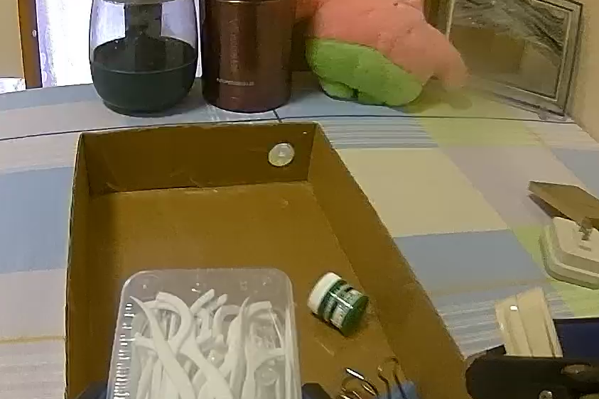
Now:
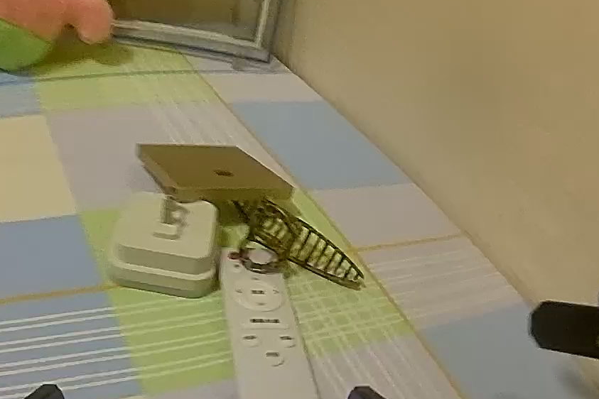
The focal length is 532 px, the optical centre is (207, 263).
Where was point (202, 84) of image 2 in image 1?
[528, 131]
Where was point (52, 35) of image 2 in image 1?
[425, 81]
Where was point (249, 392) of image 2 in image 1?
out of view
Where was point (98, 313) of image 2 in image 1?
[552, 296]
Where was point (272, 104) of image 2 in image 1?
[577, 152]
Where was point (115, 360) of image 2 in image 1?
hidden
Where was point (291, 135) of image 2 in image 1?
out of view
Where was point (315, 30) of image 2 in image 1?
[595, 93]
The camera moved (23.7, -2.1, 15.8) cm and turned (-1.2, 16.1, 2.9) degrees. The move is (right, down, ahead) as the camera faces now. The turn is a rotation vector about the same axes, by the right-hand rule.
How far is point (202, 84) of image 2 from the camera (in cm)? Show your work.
Same point in image 1: (528, 131)
Lens distortion: too large to triangulate
Estimated depth ≈ 52.0 cm
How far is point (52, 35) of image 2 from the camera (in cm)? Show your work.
Same point in image 1: (425, 81)
Lens distortion: too large to triangulate
Estimated depth ≈ 47.5 cm
